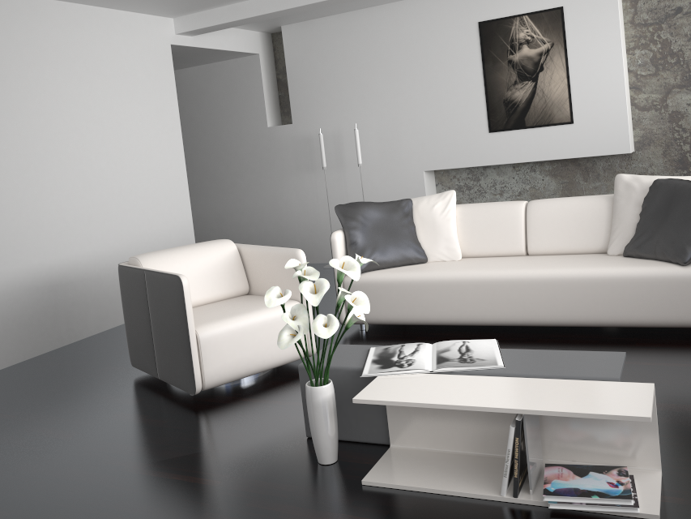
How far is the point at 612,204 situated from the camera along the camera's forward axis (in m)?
4.42

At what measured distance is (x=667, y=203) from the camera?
402 centimetres

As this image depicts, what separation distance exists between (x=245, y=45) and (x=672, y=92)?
13.3ft

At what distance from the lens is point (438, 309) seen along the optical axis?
4.34m

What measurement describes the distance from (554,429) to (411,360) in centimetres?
59

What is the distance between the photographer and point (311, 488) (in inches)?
104

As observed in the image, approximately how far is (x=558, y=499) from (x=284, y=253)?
2146 mm

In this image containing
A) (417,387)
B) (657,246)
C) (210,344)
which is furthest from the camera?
(657,246)

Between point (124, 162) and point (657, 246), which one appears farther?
point (124, 162)

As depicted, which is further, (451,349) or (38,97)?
(38,97)

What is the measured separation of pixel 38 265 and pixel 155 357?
158cm

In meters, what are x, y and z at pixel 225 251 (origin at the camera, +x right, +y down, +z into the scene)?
(-0.73, -0.05, 4.36)

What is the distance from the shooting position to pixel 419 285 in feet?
14.3

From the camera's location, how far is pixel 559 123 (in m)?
6.14

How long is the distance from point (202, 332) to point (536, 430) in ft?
5.81

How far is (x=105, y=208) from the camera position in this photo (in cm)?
551

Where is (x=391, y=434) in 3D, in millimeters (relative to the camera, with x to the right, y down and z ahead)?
(180, 676, 2863)

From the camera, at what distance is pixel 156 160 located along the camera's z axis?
6.01m

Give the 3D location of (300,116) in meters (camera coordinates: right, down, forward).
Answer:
(-0.47, -1.49, 7.31)

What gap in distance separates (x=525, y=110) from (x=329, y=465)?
4356 millimetres

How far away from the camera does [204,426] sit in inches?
132

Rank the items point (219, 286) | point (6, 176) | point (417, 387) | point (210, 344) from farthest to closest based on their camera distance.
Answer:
1. point (6, 176)
2. point (219, 286)
3. point (210, 344)
4. point (417, 387)

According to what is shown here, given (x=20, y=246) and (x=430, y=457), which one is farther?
(x=20, y=246)
